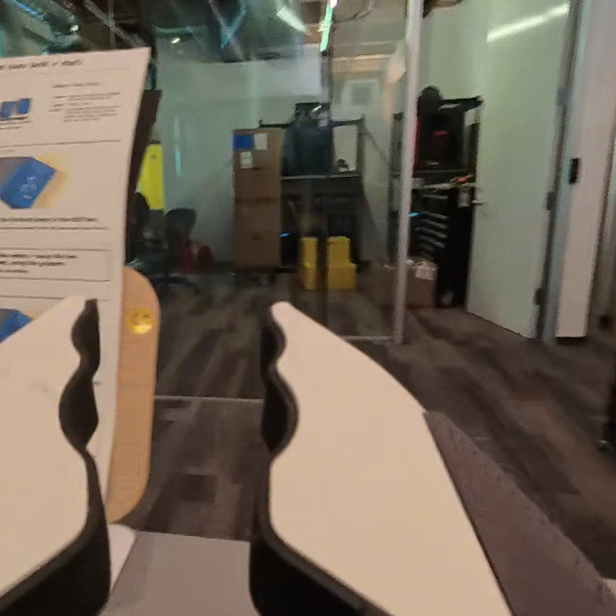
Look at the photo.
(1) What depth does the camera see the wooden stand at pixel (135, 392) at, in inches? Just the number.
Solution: 19.2
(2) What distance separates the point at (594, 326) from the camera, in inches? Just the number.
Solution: 189.4
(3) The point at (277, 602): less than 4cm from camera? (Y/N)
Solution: N
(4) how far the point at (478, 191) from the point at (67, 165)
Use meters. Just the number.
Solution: 4.768
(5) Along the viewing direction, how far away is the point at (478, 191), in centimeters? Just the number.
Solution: 498.7
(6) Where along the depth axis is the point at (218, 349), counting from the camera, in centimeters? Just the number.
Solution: 392.6
